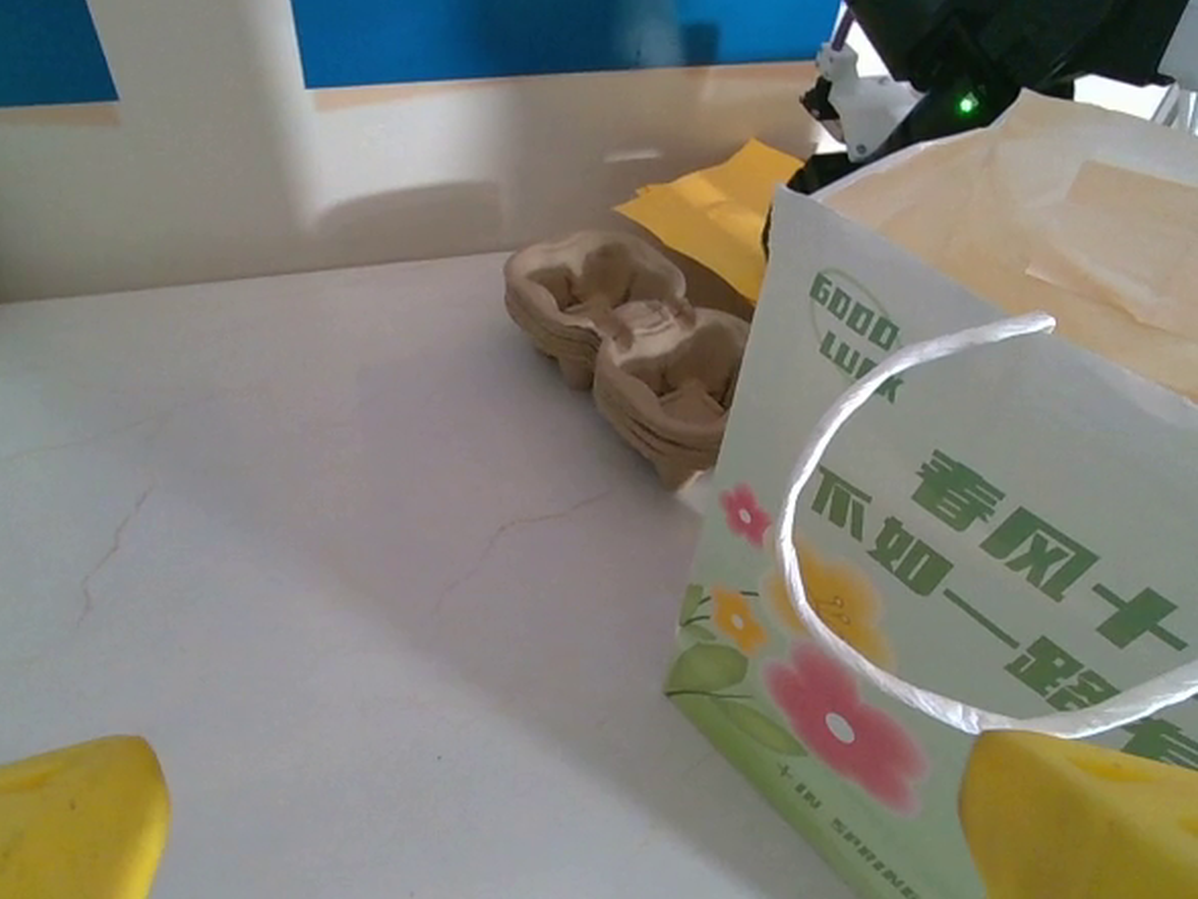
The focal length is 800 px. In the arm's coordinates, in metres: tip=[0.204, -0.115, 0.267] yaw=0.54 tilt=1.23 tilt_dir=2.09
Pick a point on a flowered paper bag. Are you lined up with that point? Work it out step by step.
Flowered paper bag: pixel (956, 501)
Going straight down, the gripper lands: below the image
Offset right in the image: about 0.101 m
Offset up in the image: about 0.092 m
Image right, in the arm's axes = (cos(yaw), sin(yaw)) = (cos(0.54), sin(0.54)) = (0.858, 0.514)
Image up, in the arm's axes = (-sin(yaw), cos(yaw)) = (-0.514, 0.858)
Move = offset right * image right + offset up * image up = 0.101 * (0.858, 0.514) + 0.092 * (-0.514, 0.858) = (0.039, 0.131) m
Target = tip + move = (0.204, -0.115) + (0.039, 0.131) = (0.243, 0.016) m
Length of the move = sqrt(0.039^2 + 0.131^2) = 0.137 m
Lined up (within 0.02 m)? 0.137 >= 0.02, so no
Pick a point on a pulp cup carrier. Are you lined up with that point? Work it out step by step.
Pulp cup carrier: pixel (639, 358)
Going straight down, the gripper lands: below the image
Offset right in the image: about 0.062 m
Offset up in the image: about 0.347 m
Image right, in the arm's axes = (cos(yaw), sin(yaw)) = (cos(0.54), sin(0.54)) = (0.858, 0.514)
Image up, in the arm's axes = (-sin(yaw), cos(yaw)) = (-0.514, 0.858)
Move = offset right * image right + offset up * image up = 0.062 * (0.858, 0.514) + 0.347 * (-0.514, 0.858) = (-0.125, 0.330) m
Target = tip + move = (0.204, -0.115) + (-0.125, 0.330) = (0.079, 0.215) m
Length of the move = sqrt((-0.125)^2 + 0.330^2) = 0.353 m
Lined up (within 0.02 m)? 0.353 >= 0.02, so no
